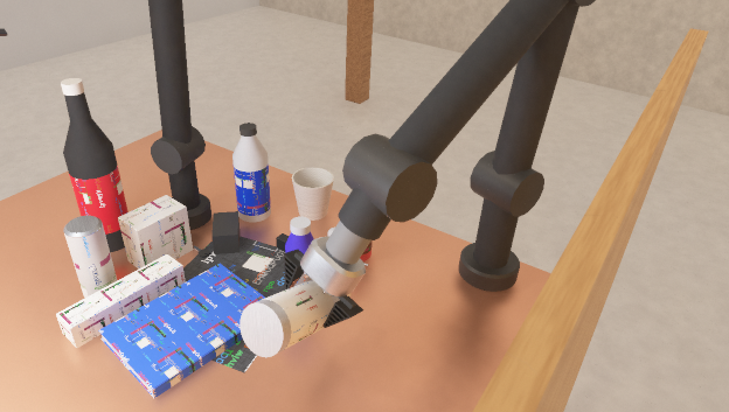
### Kindly provide the distance between the box @ (155, 231) and the can @ (90, 253).
Approximately 11.3 centimeters.

### Find the distance between the bottle @ (92, 166) and the camera.
Somewhere near 85.2 centimeters.

### Which of these is closer to the viewer: the box @ (155, 231) or the point at (219, 158)?
Should be the box @ (155, 231).

### Give the depth of the point at (110, 306) relative to the camera.
Close to 78.2 centimeters.

### What is the depth value of the can @ (90, 253)?
About 78.9 centimeters from the camera.

### In this picture, how far from the camera is the point at (459, 269)?
93.8 centimeters, roughly.

